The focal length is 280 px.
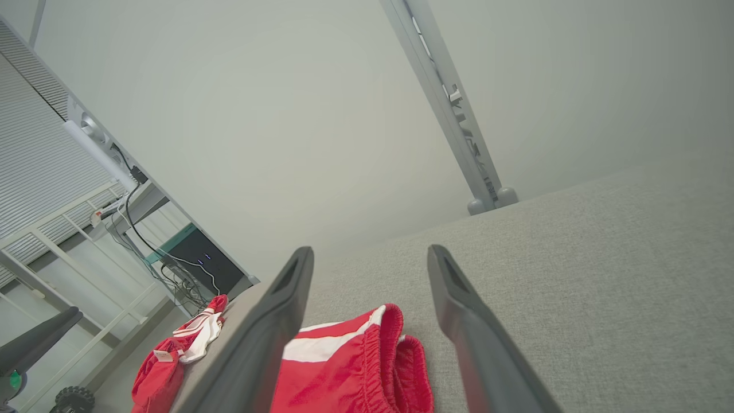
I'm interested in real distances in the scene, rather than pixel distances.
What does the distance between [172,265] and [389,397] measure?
184.5cm

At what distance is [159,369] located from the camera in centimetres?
47.8

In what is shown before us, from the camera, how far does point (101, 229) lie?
4.631 ft

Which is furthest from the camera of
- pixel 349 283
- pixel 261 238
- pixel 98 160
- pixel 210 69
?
pixel 98 160

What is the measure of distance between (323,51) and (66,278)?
2450mm

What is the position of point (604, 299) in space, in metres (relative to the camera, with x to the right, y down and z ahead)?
(0.183, 0.054, 0.212)

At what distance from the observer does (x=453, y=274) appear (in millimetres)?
89

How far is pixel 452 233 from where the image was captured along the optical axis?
1.336 ft

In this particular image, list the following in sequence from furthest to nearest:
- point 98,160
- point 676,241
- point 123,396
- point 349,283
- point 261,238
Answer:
point 123,396 → point 98,160 → point 261,238 → point 349,283 → point 676,241

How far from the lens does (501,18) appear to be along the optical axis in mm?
473

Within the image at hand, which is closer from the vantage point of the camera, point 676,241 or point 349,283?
point 676,241

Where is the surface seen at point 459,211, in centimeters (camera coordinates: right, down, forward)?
(23.2, -4.7, 70.8)

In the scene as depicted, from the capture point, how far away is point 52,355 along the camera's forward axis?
170.8cm

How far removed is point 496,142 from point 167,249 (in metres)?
1.722

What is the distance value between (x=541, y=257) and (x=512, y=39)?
0.427 meters

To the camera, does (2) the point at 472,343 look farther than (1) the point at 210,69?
No

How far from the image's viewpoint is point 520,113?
55.2cm

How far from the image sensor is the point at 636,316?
0.624 ft

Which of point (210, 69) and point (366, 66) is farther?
point (210, 69)

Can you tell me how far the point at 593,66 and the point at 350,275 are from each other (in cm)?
54.9

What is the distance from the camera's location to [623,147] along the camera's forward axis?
0.525 meters

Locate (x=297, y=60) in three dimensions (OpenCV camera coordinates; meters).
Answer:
(-0.153, -0.373, 0.614)

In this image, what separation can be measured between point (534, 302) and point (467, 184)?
1.524 ft
